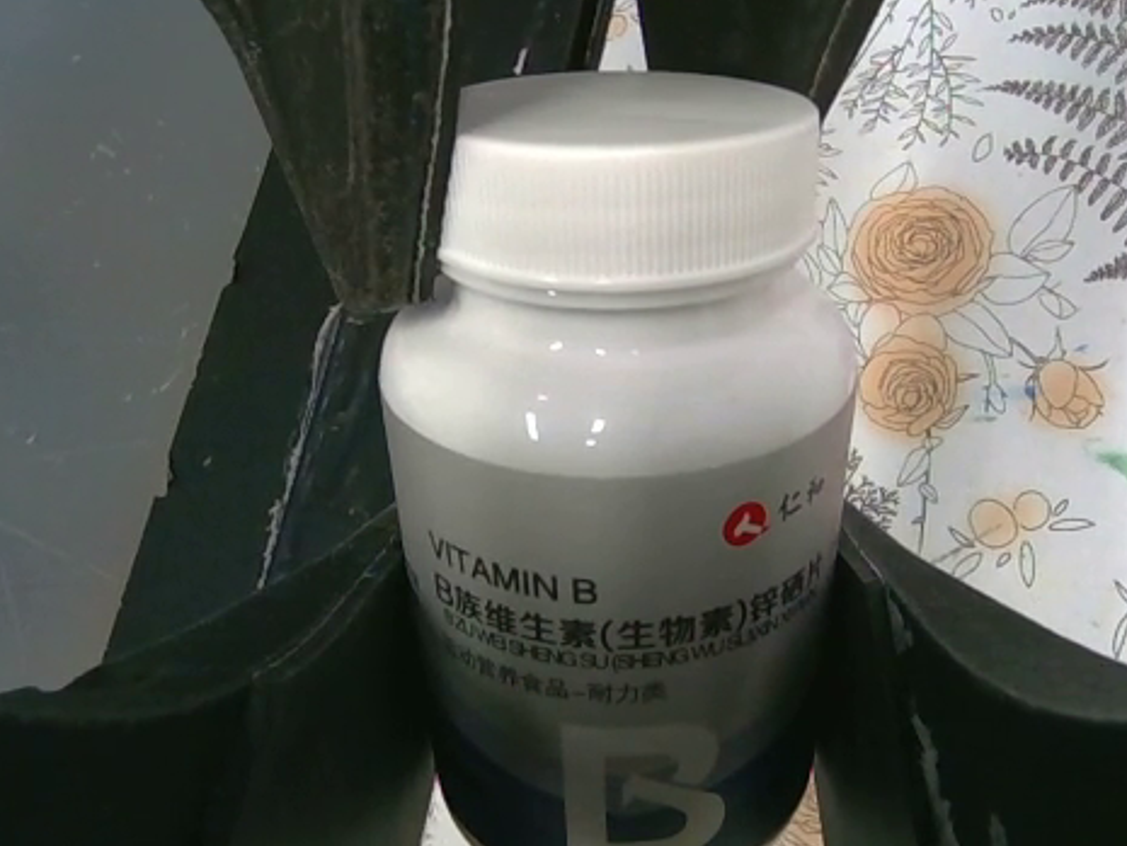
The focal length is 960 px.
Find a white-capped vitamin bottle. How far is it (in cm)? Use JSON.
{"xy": [616, 391], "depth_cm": 8.2}
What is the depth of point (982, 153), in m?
0.273
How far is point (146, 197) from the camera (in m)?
0.383
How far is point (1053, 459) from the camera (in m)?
0.240
